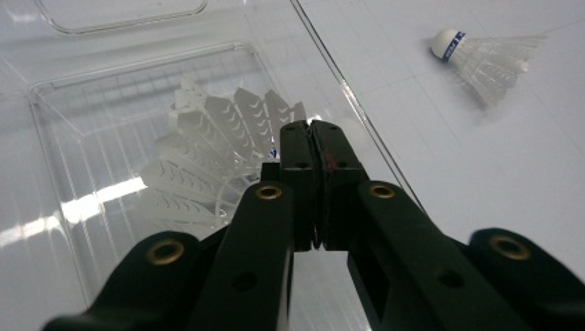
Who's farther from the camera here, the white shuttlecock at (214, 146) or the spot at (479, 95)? spot at (479, 95)
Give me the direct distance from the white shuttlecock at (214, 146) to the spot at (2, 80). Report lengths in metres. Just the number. 0.150
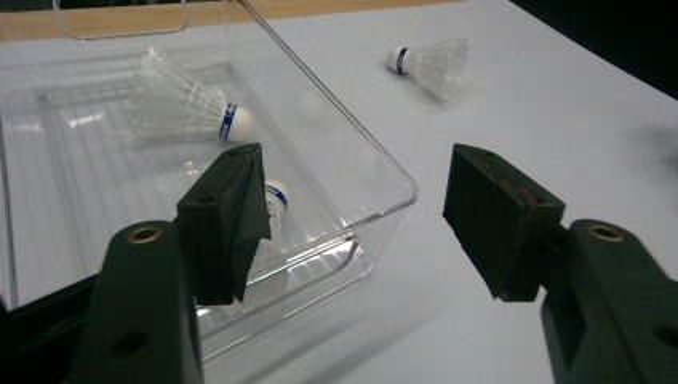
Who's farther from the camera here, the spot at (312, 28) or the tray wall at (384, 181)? spot at (312, 28)
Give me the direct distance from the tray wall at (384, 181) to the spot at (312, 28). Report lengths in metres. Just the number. 0.310
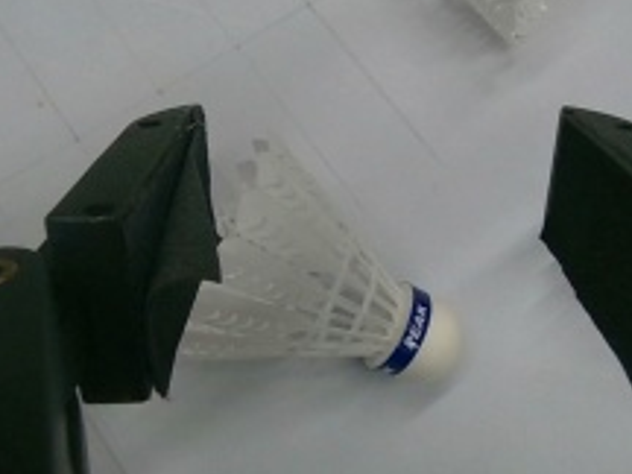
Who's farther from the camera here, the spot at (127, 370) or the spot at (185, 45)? spot at (185, 45)
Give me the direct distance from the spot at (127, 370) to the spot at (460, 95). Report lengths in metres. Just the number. 0.164
